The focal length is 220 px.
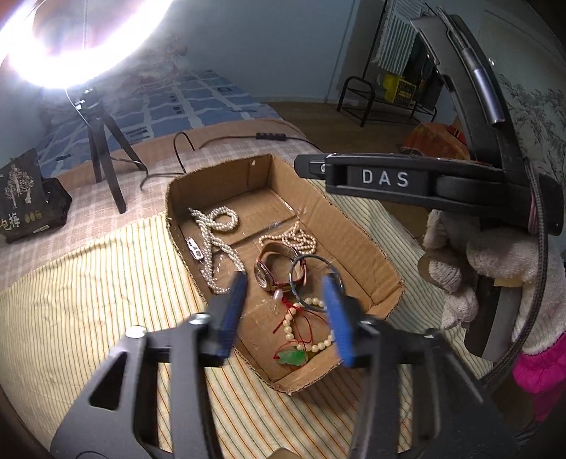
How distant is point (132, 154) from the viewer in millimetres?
316

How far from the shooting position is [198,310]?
0.208 metres

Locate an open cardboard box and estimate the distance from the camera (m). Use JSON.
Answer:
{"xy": [355, 229], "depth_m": 0.243}

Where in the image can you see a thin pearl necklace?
[297, 238]

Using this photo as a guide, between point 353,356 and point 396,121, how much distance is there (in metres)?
2.595

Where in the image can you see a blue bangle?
(311, 278)

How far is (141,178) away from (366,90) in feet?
7.284

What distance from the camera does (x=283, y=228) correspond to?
0.298 m

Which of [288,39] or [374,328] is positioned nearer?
[374,328]

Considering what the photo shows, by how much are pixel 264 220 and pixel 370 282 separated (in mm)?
161

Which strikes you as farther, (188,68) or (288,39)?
(288,39)

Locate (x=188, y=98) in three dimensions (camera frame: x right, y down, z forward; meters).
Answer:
(-0.365, -0.479, 0.683)

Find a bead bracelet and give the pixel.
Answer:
(311,342)

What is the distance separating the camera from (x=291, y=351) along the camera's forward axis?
18.9cm

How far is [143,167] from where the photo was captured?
352mm

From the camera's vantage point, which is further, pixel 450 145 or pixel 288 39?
pixel 288 39

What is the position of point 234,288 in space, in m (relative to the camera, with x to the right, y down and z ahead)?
(-0.024, 0.032, 0.100)

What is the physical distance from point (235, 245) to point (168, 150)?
0.289 metres

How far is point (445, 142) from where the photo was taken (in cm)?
109.1

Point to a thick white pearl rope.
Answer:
(212, 243)

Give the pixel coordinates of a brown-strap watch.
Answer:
(268, 265)

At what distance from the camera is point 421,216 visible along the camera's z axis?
3.086 ft

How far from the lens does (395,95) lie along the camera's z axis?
62.51 inches
